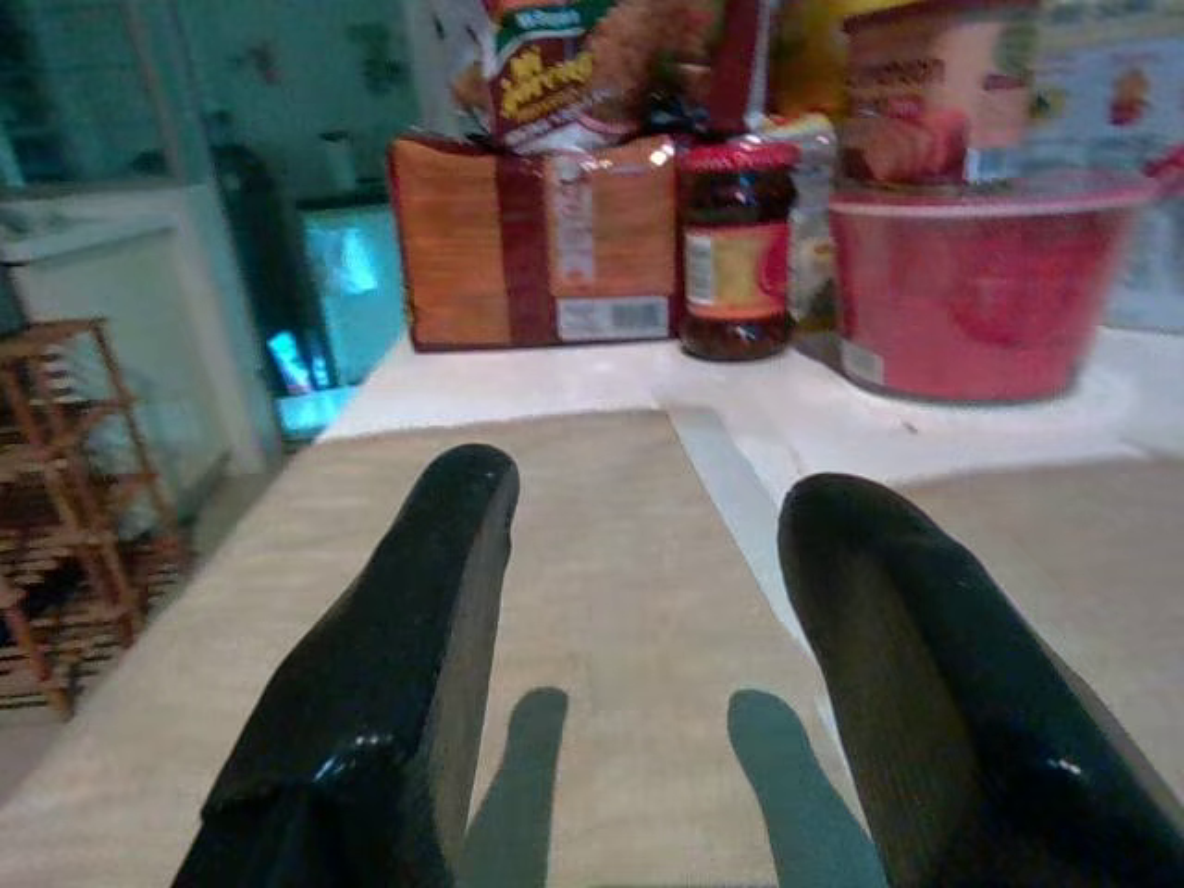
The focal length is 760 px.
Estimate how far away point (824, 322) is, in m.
0.430
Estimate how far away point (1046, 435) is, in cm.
28.7
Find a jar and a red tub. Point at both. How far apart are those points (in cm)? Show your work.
Jar: pixel (737, 193), depth ≈ 37.0 cm
Red tub: pixel (972, 296), depth ≈ 29.7 cm
Gap across the image ≈ 10.3 cm
Depth gap = 37.0 − 29.7 = 7.3 cm
Total distance = √(gap across the image² + depth gap²) = √(10.3² + 7.3²) = 12.6 cm
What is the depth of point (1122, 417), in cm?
29.6
